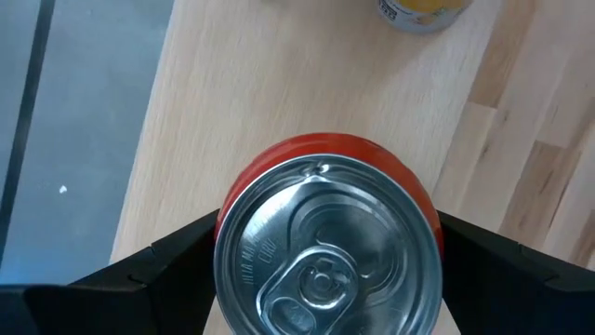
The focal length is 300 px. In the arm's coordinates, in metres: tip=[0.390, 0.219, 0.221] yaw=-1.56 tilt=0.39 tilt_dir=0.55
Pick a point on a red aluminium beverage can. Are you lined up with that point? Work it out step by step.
Red aluminium beverage can: pixel (329, 246)
Going straight down, the gripper lands at: (327, 222)
Gap right in the picture ~ 0.004 m
Gap up in the picture ~ -0.001 m
Picture right, in the arm's axes = (cos(yaw), sin(yaw)) = (cos(-1.56), sin(-1.56)) = (0.011, -1.000)
Picture up, in the arm's axes = (-sin(yaw), cos(yaw)) = (1.000, 0.011)
Move = gap right * picture right + gap up * picture up = 0.004 * (0.011, -1.000) + (-0.001) * (1.000, 0.011) = (-0.001, -0.004) m
New position = tip + move = (0.390, 0.219) + (-0.001, -0.004) = (0.389, 0.215) m
Distance to move = sqrt((-0.001)**2 + (-0.004)**2) = 0.004 m
Lined up (within 0.02 m)? 0.004 < 0.02, so yes
